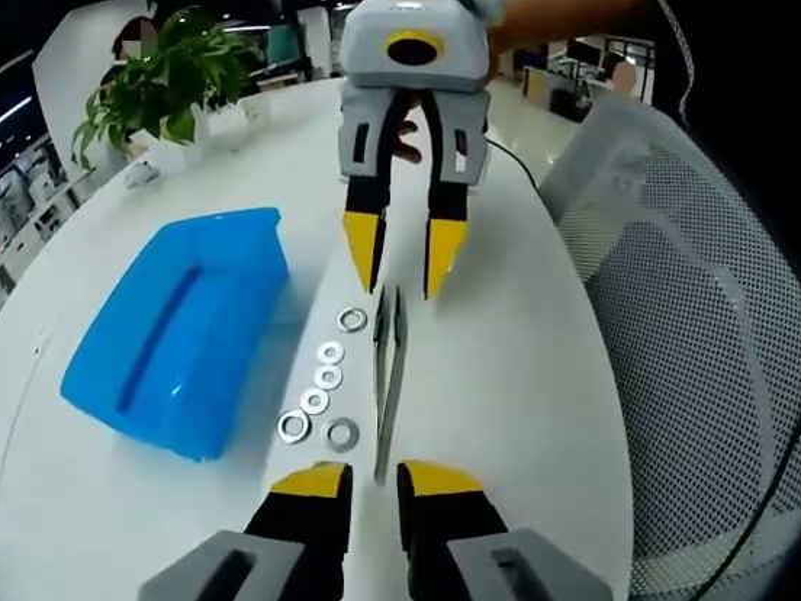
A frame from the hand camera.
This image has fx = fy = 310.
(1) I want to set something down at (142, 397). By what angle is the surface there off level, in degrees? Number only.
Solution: 2
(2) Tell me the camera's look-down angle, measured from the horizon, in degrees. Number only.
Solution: 48
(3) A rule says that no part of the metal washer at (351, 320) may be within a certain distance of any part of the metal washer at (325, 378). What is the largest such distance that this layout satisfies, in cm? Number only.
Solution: 2.6
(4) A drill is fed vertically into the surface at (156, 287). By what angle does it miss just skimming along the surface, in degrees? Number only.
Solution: 7
